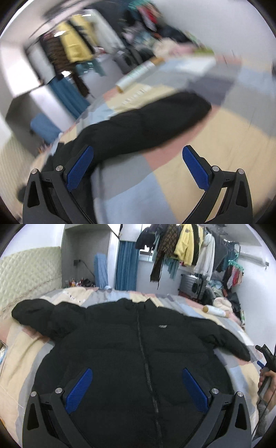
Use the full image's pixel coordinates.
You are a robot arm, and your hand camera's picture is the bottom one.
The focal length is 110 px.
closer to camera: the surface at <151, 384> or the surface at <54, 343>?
the surface at <151, 384>

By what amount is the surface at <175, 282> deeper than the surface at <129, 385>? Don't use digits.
one hundred seventy-eight centimetres

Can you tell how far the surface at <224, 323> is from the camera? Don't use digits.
sixty-six centimetres

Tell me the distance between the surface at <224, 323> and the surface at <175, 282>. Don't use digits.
one hundred seventy centimetres

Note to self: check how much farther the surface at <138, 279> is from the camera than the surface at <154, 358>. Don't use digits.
one hundred sixty-six centimetres

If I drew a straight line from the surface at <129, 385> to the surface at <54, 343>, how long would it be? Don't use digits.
thirty-one centimetres

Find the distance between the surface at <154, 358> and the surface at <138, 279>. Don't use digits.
two hundred six centimetres

